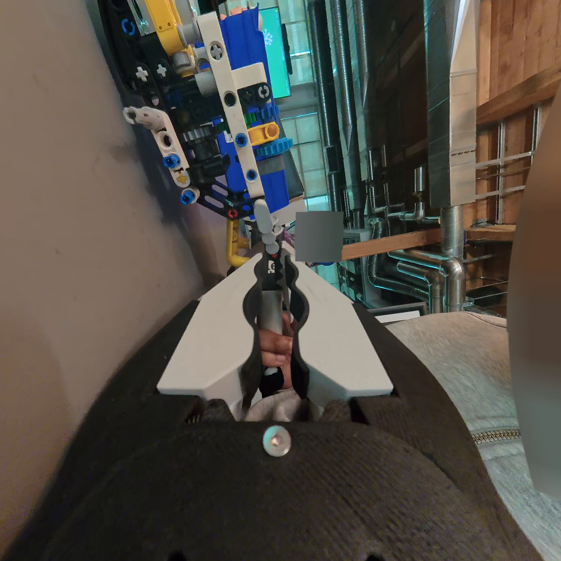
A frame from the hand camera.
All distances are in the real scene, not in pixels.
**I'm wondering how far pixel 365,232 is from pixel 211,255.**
14.9 ft.

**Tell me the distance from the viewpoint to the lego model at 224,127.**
0.4 ft.

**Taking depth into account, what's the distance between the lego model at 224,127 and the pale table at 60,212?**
0.3 ft.

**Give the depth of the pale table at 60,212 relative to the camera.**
0.2 ft.

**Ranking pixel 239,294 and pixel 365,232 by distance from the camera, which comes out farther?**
Pixel 365,232.

